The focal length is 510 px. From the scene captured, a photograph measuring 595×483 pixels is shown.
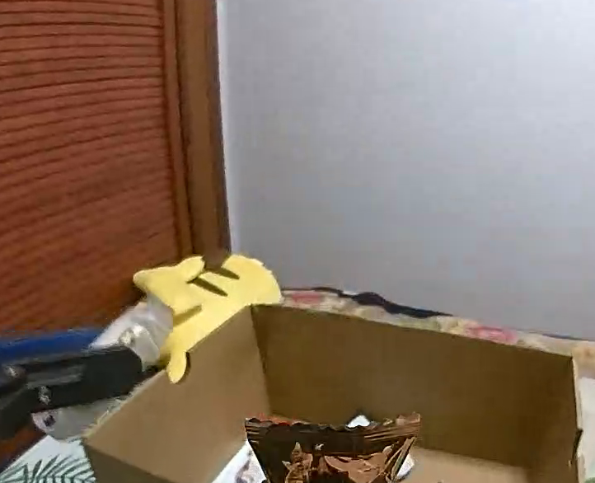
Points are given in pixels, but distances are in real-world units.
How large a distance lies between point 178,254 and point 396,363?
94.2 cm

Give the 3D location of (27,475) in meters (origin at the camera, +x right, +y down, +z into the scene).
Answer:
(-0.280, 0.218, 0.422)

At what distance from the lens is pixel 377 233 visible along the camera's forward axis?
214.4cm

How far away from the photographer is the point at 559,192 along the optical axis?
1759 mm

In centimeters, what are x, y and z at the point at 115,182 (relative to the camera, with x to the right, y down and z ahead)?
(-39.7, -14.4, 107.1)

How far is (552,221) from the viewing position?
1798mm

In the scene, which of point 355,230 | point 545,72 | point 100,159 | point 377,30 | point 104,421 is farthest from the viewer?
point 355,230

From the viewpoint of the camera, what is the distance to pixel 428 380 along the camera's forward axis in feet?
1.400

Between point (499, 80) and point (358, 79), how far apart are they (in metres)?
0.558

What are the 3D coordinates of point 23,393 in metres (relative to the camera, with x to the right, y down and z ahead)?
(-0.081, 0.039, 0.128)

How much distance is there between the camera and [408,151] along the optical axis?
1990 millimetres

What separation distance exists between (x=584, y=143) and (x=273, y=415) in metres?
1.692

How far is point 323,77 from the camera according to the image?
6.748ft

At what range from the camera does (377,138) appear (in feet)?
6.662

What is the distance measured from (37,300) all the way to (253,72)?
157.8 cm

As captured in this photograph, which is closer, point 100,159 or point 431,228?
point 100,159

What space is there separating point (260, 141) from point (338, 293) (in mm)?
1045

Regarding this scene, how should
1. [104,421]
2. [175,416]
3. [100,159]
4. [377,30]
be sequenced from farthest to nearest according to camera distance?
[377,30] → [100,159] → [175,416] → [104,421]

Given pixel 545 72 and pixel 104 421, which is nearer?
pixel 104 421

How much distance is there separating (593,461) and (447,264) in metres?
1.335

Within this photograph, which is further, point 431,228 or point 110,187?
point 431,228

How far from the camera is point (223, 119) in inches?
91.20

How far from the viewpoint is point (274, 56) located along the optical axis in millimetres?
2125
